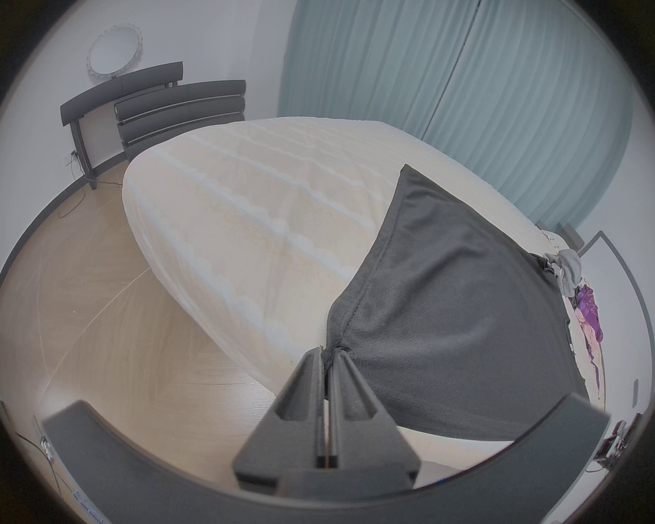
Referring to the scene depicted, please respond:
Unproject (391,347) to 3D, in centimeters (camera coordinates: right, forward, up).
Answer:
(4.3, 10.7, -5.6)

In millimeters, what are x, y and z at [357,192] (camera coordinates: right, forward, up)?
(43, 241, 99)

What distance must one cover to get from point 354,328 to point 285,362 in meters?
0.06

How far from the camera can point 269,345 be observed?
4.81 inches

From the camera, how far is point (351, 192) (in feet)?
0.78

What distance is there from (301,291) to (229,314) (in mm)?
65

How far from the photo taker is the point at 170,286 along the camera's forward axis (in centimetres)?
23.4

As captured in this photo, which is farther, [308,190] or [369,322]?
[308,190]

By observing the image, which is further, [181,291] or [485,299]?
[181,291]

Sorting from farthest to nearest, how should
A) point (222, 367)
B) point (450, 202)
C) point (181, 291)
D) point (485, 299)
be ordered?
point (222, 367) > point (450, 202) > point (181, 291) > point (485, 299)

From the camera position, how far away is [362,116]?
130.3 centimetres

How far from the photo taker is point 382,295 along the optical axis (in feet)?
0.43

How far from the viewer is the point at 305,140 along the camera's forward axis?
1.124 feet

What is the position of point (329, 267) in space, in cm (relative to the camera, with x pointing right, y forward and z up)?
(0.2, 15.5, -0.5)

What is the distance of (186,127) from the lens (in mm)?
1039

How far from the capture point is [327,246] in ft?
0.55

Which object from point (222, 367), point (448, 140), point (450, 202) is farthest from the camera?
point (448, 140)

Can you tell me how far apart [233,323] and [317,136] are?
0.44 metres

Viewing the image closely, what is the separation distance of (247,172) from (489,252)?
370 mm

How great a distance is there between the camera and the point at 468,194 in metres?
0.43

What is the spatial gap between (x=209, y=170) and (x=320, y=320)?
0.24 meters

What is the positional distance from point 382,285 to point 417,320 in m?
0.04

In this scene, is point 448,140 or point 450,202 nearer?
point 450,202
